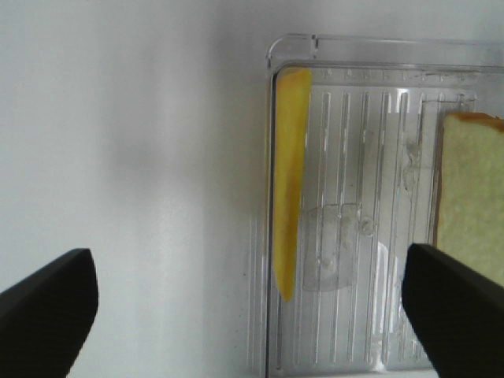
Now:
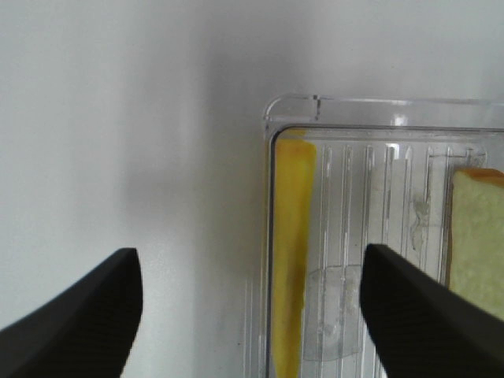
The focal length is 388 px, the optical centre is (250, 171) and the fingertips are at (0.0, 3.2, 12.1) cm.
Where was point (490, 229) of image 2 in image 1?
[475, 166]
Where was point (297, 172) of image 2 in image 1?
[294, 99]
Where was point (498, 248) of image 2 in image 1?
[481, 182]
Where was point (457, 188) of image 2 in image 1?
[447, 131]
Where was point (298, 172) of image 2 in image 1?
[296, 98]
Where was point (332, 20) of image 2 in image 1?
out of view
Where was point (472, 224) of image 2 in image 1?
[460, 163]
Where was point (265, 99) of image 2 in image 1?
[268, 42]
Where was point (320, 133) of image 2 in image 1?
[319, 77]
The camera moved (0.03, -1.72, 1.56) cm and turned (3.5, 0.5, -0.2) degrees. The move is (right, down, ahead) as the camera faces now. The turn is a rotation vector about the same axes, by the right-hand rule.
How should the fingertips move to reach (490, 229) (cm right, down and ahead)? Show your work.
Same point in image 1: (475, 166)
Lens distortion: small
With the camera's turn undone = (475, 166) rotated by (-3.5, -0.5, 0.2) degrees = (471, 190)
Shift in y = 190 - 229 = -39 px
Pixels from centre = 190 - 171 = 19 px
Depth = (focal length * move down - pixels from centre * move ahead) / shift = (388 * (-1.72) - 19 * 1.56) / (-39) = (-667.36 - 29.64) / (-39) = -697 / (-39) = 17.9 cm
Right of the camera ~ 10.9 cm
Down from the camera ~ 2.6 cm
From the fingertips = (right, down, depth) - fingertips = (10.9, 2.6, 17.9) - (0.0, 3.2, 12.1) = (10.9, -0.6, 5.8) cm
Between the fingers? no
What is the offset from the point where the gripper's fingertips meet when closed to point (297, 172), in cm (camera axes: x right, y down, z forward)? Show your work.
Same point in image 1: (294, 99)
Lens distortion: small
With the camera's turn undone = (294, 99) rotated by (-3.5, -0.5, 0.2) degrees = (290, 123)
Shift in y = 123 - 172 = -49 px
Pixels from centre = 123 - 171 = -48 px
Depth = (focal length * move down - pixels from centre * move ahead) / shift = (388 * (-1.72) - (-48) * 1.56) / (-49) = (-667.36 - (-74.88)) / (-49) = -592.48 / (-49) = 12.1 cm
Right of the camera = (x - centre x) * depth / focal length = (297 - 250) * 12.1 / 388 = 1.5 cm
Down from the camera = (y - centre y) * depth / focal length = (172 - 171) * 12.1 / 388 = 0.0 cm
From the fingertips = (right, down, depth) - fingertips = (1.5, 0.0, 12.1) - (0.0, 3.2, 12.1) = (1.5, -3.2, 0.0) cm
Between the fingers? no
